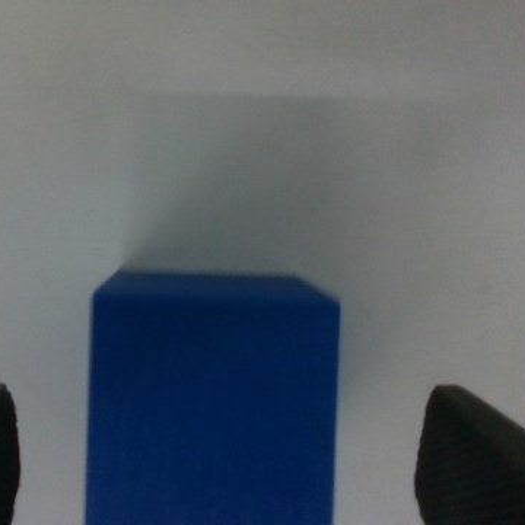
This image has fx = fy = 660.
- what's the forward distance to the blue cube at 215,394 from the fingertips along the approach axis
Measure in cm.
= 0.8
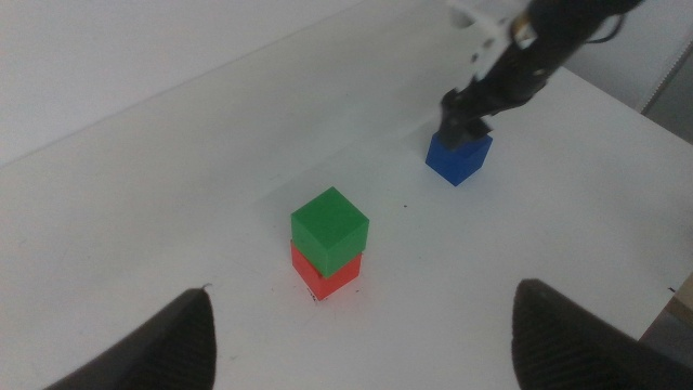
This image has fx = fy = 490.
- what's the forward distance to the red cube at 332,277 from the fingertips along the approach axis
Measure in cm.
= 30.6
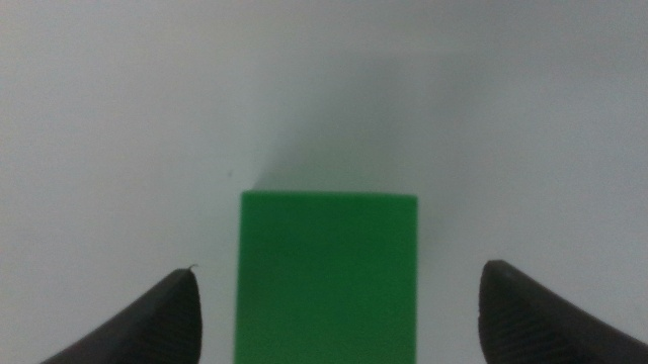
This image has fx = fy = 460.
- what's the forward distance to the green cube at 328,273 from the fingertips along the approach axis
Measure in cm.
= 1.2
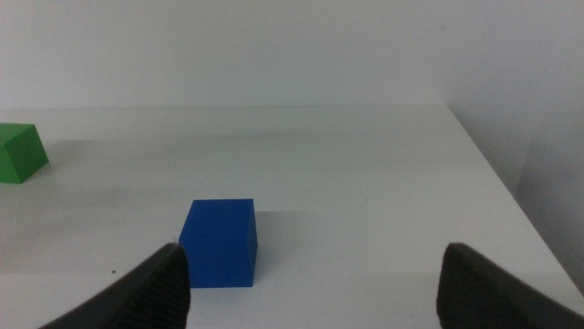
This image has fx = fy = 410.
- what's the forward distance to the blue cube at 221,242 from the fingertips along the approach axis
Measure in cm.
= 15.2
